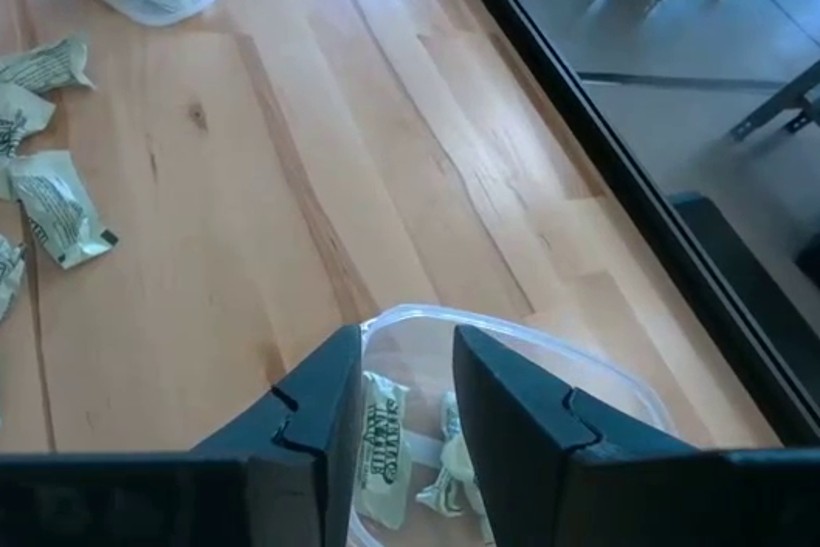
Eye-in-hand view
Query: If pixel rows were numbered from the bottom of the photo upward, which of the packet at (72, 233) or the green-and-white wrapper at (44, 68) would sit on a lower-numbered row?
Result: the packet
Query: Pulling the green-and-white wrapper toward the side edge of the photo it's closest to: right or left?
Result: left
